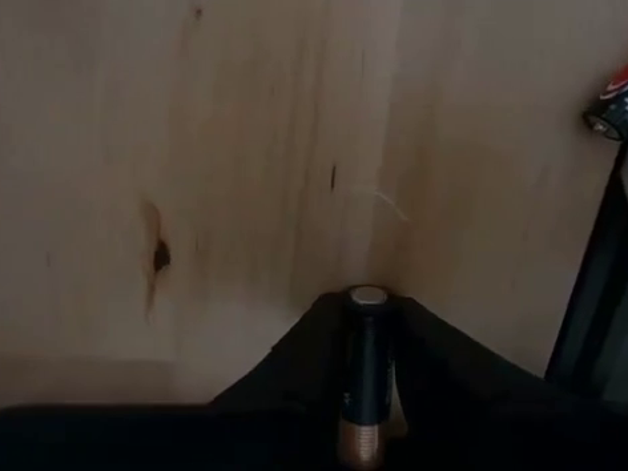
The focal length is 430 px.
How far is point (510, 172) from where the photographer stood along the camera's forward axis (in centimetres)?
8.7

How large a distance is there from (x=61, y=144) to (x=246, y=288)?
0.150ft

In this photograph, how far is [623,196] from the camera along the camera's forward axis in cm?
8.7

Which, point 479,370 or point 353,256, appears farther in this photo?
point 353,256

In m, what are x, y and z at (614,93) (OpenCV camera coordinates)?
(0.056, -0.026, 0.079)

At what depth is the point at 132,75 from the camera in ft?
0.258

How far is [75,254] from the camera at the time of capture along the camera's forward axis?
0.090 metres

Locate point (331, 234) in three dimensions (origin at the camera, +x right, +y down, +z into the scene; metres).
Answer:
(0.004, 0.000, 0.091)

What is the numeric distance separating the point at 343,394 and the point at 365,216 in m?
0.038

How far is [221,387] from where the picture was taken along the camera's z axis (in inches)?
4.15

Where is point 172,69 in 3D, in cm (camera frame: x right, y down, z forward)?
(-2.6, -3.0, 7.9)

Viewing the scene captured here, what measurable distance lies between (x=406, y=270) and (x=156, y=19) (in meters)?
0.069

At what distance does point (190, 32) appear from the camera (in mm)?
76

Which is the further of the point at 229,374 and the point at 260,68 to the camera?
the point at 229,374

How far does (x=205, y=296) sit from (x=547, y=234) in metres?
0.075

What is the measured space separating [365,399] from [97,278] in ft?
0.204

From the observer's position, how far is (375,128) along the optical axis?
0.084m

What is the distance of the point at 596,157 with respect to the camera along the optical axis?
0.279 ft

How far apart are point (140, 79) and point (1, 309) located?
59 millimetres

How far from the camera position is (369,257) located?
9.3 cm

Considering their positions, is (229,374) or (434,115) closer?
(434,115)
